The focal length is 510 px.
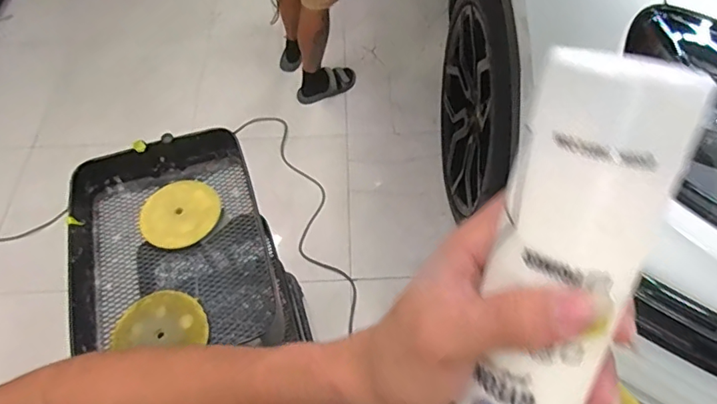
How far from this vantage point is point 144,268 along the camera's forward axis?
3.009ft

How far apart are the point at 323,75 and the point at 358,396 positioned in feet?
6.332

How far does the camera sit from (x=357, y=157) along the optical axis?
6.336 feet

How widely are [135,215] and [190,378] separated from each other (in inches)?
29.34

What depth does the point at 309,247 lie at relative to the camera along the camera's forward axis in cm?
174.5

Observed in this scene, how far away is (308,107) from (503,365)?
6.450 feet

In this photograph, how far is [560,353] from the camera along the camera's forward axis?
20.3 centimetres

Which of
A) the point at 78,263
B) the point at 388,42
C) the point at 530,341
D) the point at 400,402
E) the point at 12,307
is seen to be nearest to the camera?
the point at 530,341

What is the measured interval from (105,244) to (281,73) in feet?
4.463

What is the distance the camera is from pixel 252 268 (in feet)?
3.038

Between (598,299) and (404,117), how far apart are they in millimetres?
1838

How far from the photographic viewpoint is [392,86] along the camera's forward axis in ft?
6.799

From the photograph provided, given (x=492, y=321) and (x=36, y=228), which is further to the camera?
(x=36, y=228)

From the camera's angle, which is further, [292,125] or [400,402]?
[292,125]

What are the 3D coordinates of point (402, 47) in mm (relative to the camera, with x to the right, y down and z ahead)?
(195, -682, 2253)

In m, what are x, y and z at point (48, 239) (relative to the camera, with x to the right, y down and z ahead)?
(-1.094, 0.130, 1.804)

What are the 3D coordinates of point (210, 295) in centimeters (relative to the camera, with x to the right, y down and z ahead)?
(-26.4, 16.5, 91.0)

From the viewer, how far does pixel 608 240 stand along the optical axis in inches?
7.72

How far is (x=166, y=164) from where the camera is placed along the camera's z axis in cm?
101.7

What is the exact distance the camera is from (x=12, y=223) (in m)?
1.840

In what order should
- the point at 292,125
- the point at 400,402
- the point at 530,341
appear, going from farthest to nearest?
the point at 292,125, the point at 400,402, the point at 530,341

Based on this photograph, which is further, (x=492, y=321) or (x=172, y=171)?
(x=172, y=171)

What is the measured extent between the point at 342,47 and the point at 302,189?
0.786 m
